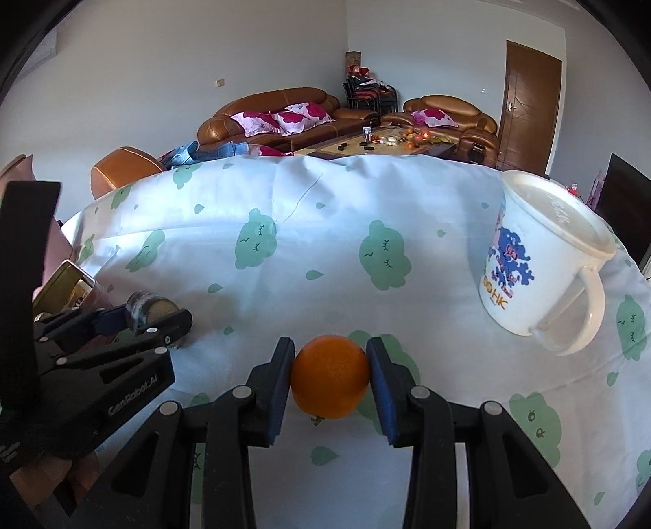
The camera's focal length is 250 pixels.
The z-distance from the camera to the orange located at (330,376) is 9.8 cm.
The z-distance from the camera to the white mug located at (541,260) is 10.5 cm.
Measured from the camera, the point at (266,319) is 17.3 cm away.
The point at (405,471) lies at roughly 9.7 cm from the camera.
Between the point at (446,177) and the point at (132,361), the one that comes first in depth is the point at (132,361).
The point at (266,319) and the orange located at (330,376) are 8.9 cm apart.
